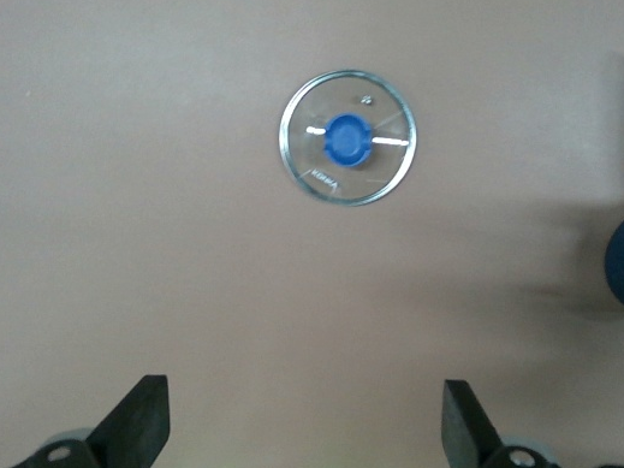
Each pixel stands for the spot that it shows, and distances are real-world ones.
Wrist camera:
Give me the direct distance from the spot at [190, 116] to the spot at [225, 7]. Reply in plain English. Straight-line distance, the spot at [190, 116] to the spot at [225, 7]: 140 mm.
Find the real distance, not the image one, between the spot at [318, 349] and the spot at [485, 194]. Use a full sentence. As the crow flies, the spot at [318, 349] to the spot at [485, 194] is 311 mm.
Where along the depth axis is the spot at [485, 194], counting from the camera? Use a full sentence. The spot at [485, 194] is at a depth of 600 mm.
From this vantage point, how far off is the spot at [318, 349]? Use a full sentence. From the look of it, the spot at [318, 349] is 657 mm from the camera.
